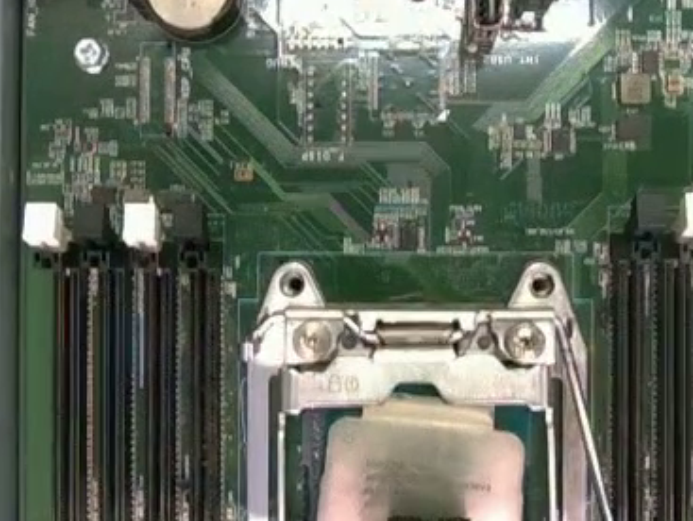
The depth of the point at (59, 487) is 17.0 cm.
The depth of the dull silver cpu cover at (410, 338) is 16.2 cm.
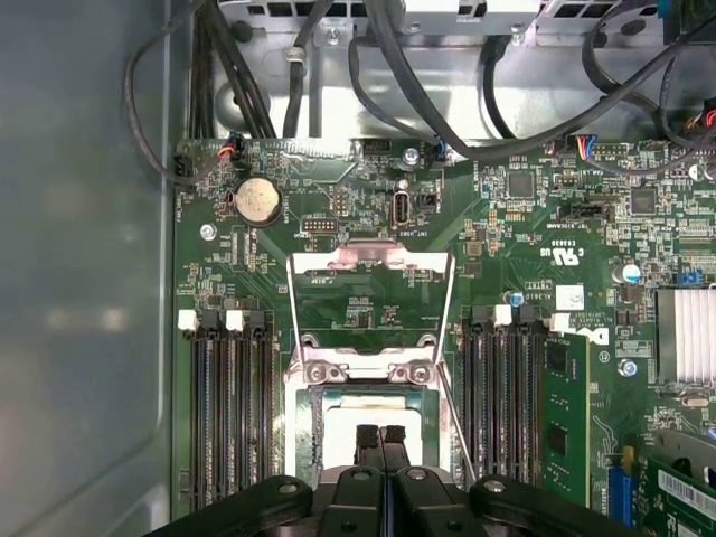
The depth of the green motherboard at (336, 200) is 20.7 cm.
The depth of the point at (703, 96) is 22.1 cm.
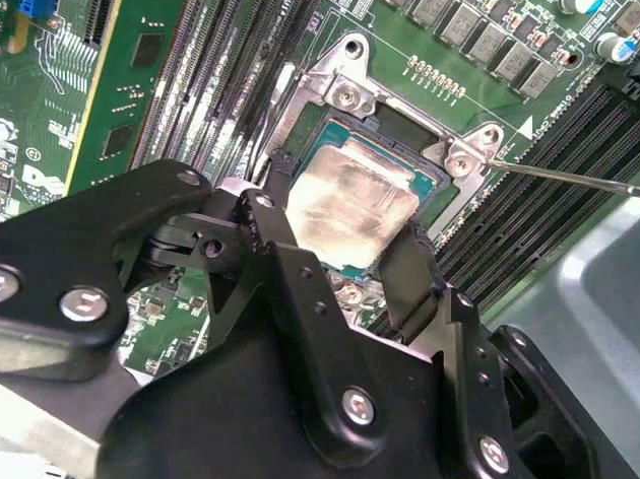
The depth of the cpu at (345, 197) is 14.1 cm.
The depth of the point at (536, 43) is 12.2 cm.
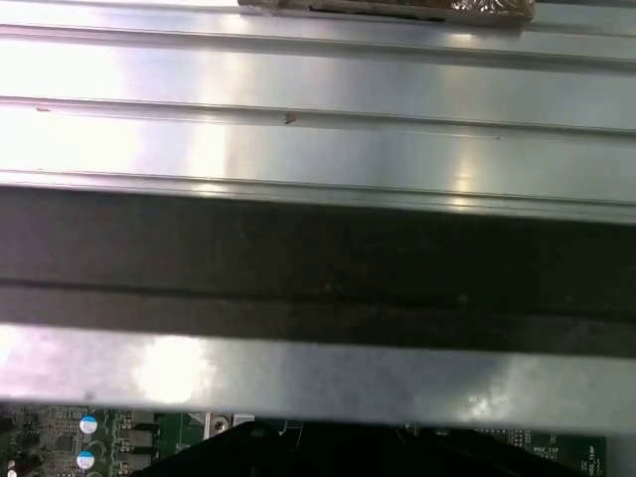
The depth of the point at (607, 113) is 21.3 cm.
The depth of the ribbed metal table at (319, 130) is 21.7 cm.
